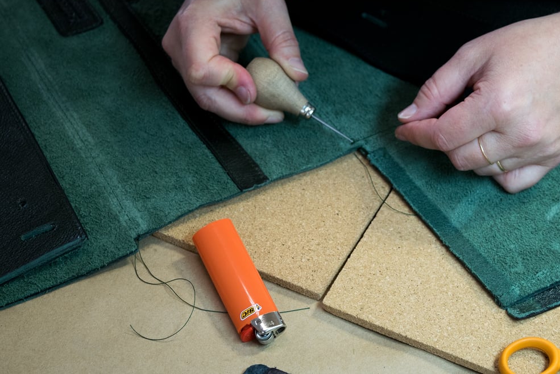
Input: Is the camera more than 1 m away from the orange lighter?
Output: no
Input: Compute the depth of the awl in camera coordinates.
Output: 0.553 m
Input: how far apart the spot at x=152, y=241 and the orange lighter at x=237, y=282
Output: 0.078 m
Input: What's the range from the camera to the spot at x=152, y=241?
Output: 0.540 m
Input: The spot at x=262, y=209 is how far from the camera?
Output: 0.545 m
